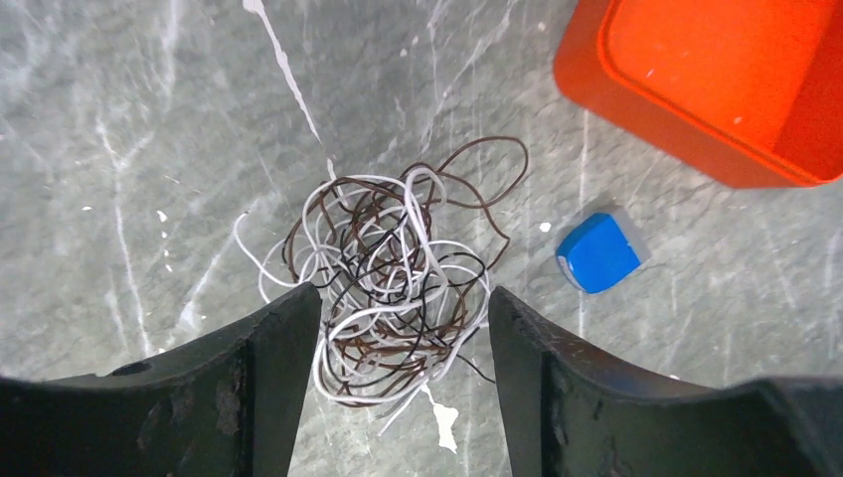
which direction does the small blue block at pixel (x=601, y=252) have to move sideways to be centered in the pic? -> left
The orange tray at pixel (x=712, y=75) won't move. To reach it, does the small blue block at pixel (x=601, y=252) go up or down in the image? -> up
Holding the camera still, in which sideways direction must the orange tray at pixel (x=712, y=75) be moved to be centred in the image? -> left
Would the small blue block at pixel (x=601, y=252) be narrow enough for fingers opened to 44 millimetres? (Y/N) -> N.
